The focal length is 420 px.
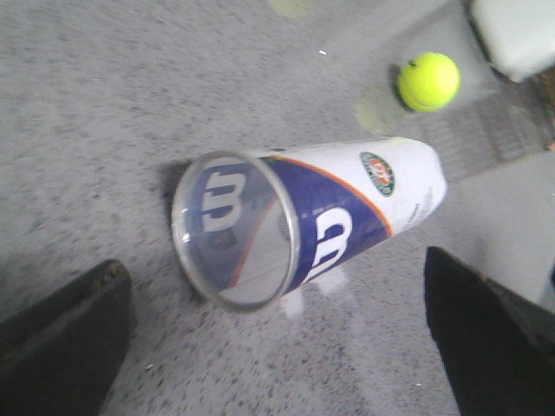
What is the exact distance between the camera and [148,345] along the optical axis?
19.2 cm

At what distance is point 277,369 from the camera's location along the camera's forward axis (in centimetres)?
23.7

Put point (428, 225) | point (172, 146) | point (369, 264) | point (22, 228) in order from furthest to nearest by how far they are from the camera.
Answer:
point (428, 225)
point (369, 264)
point (172, 146)
point (22, 228)

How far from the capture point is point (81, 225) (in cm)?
19.0

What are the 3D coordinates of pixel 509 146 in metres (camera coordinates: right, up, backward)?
(0.443, 0.082, -0.822)

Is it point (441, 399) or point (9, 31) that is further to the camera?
point (441, 399)

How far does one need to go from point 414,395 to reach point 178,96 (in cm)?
27.3

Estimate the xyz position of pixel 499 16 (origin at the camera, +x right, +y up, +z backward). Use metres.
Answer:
(0.386, 0.301, -0.747)

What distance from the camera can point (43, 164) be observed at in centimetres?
18.8

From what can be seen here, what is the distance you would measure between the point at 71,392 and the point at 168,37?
0.788 feet

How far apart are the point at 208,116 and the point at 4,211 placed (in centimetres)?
13.1

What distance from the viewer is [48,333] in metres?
0.069

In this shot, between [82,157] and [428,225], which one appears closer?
[82,157]

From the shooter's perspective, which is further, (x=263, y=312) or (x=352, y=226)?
(x=263, y=312)

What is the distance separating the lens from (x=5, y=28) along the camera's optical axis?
199 mm

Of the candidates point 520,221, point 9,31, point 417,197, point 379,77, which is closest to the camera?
point 9,31

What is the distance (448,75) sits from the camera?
477 millimetres

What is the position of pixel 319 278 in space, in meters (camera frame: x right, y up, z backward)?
(0.028, -0.061, -0.291)

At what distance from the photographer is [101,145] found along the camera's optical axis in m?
0.211

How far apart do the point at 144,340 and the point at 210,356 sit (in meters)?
0.036

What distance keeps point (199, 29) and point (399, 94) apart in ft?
0.969

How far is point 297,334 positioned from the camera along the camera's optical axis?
10.16 inches

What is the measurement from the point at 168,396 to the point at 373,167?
15.4 cm
